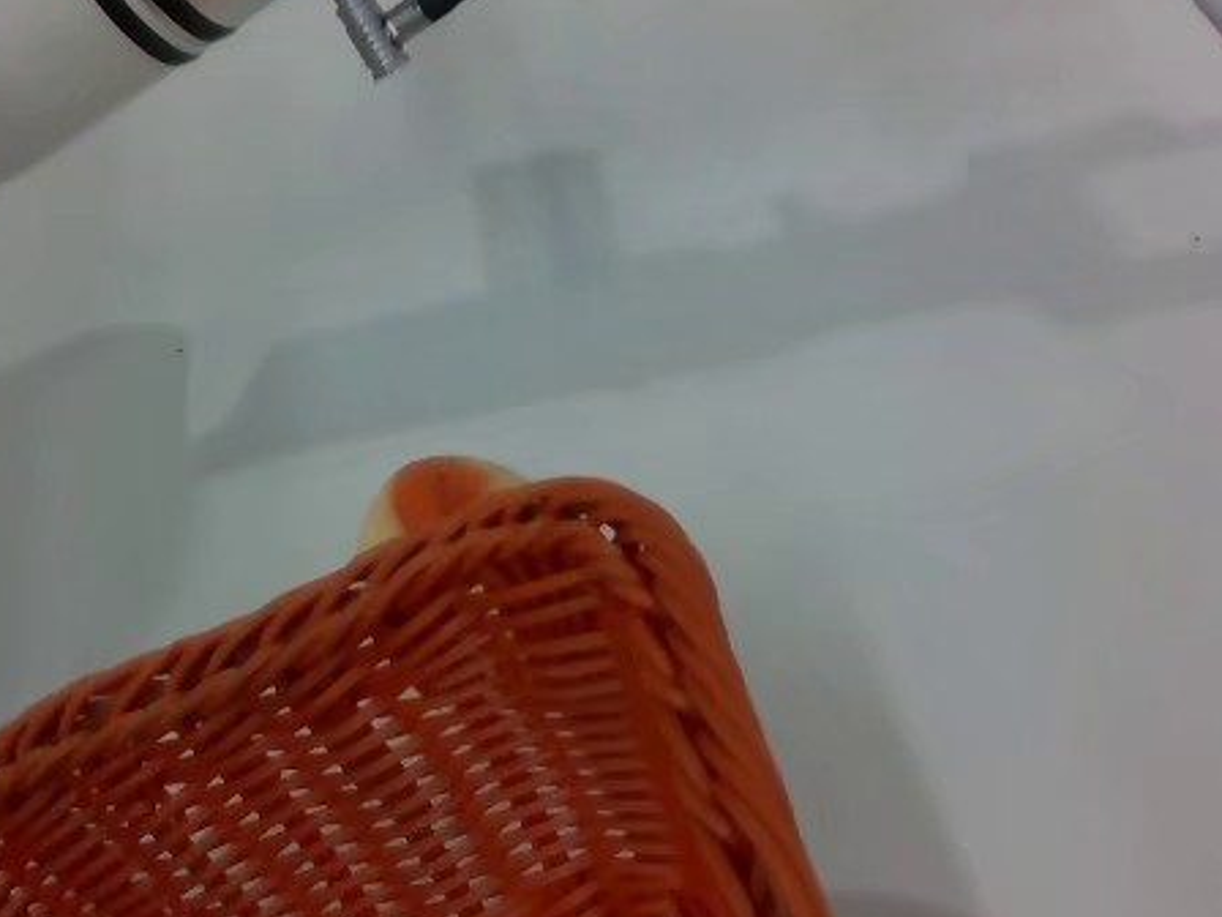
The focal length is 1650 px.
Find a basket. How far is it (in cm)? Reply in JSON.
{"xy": [394, 896], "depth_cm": 35.5}
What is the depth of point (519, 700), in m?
0.330
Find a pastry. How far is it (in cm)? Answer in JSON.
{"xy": [432, 492], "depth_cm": 42.5}
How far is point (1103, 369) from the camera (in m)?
0.459
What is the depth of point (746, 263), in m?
0.522
